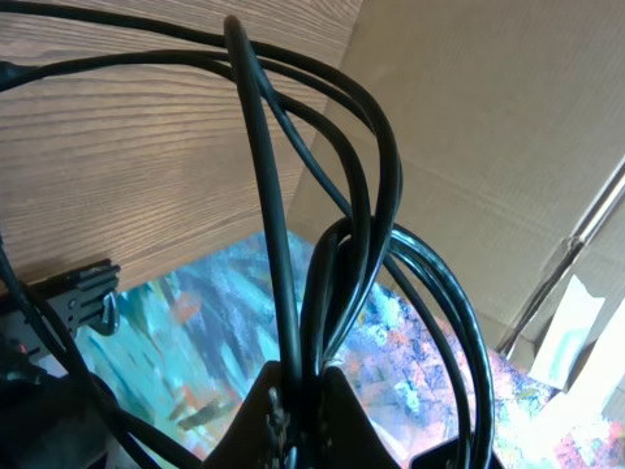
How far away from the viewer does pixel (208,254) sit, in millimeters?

It's about 615 mm away.

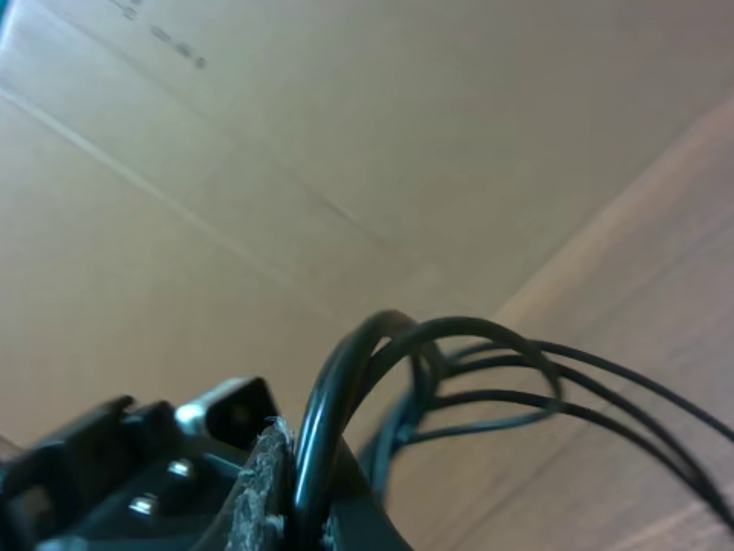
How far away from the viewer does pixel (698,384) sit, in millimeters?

It's about 411 mm away.

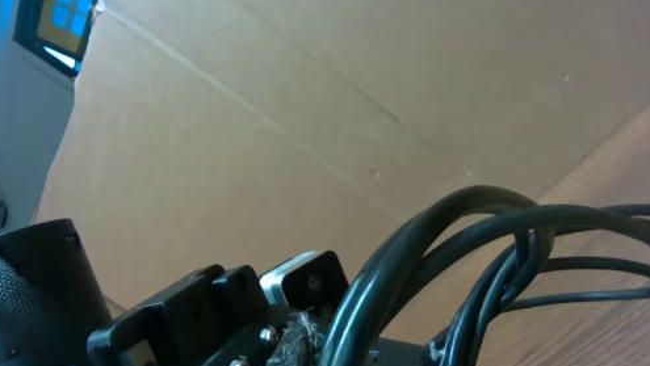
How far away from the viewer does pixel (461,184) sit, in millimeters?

It's about 690 mm away.

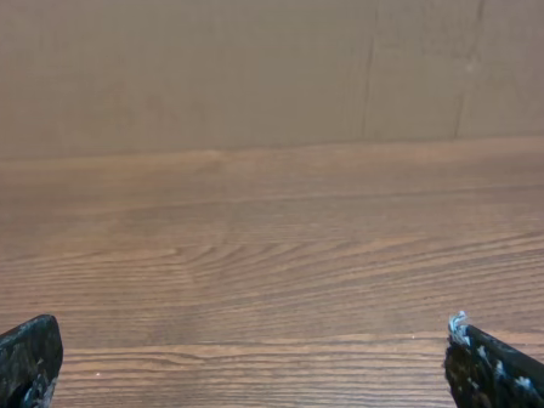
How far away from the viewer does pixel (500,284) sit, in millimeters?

It's about 345 mm away.

